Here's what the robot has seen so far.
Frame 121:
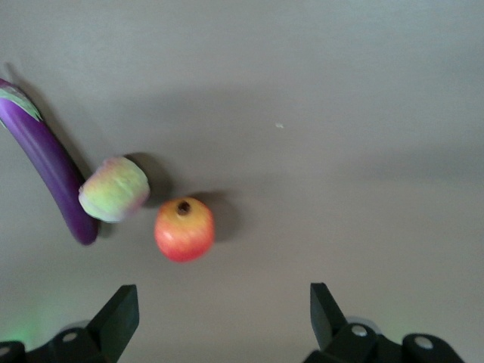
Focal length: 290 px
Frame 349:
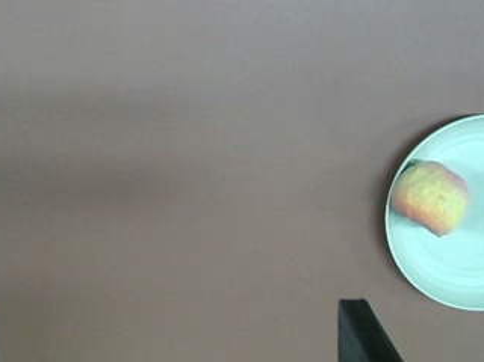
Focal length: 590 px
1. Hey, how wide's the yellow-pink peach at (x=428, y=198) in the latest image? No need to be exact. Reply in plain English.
Measured across, the yellow-pink peach at (x=428, y=198) in the latest image comes to 0.07 metres.
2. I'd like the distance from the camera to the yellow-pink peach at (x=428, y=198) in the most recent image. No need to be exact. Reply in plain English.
The yellow-pink peach at (x=428, y=198) in the most recent image sits 0.58 metres from the camera.
